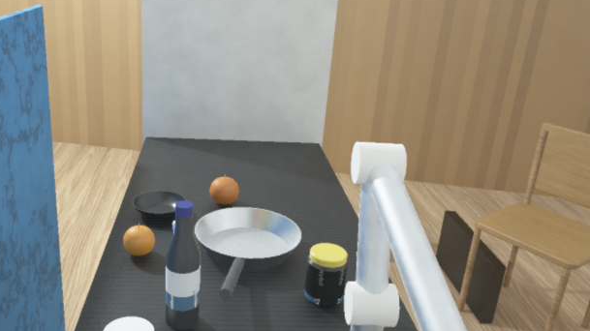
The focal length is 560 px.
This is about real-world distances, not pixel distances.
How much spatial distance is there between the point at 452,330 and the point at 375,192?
0.207 metres

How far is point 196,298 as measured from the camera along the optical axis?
973mm

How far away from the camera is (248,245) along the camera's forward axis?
1.275 metres

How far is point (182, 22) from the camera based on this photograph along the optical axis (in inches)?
71.02

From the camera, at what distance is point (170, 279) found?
0.948 m

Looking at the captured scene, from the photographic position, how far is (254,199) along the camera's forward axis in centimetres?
151.9

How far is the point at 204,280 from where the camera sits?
3.713 ft

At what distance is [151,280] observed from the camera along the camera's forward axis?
1111 millimetres

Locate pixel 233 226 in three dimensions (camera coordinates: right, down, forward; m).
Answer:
(-0.148, 0.149, 1.347)

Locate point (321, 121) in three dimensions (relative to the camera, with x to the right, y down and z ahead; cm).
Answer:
(9.0, -15.6, 199.3)

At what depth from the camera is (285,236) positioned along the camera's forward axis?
1313mm

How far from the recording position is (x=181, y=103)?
1.901 m

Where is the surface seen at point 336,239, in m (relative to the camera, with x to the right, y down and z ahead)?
(0.098, 0.177, 1.352)

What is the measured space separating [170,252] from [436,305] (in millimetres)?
497
